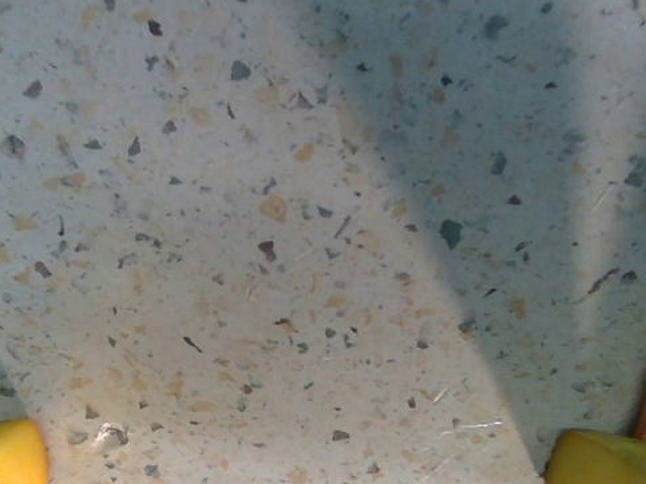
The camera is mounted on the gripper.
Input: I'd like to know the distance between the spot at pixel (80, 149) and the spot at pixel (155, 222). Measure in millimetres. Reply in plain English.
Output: 15 mm
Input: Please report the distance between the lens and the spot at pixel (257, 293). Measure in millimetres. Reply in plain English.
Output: 83 mm or so.
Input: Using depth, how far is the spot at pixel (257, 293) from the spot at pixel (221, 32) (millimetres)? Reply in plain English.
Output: About 39 mm apart.
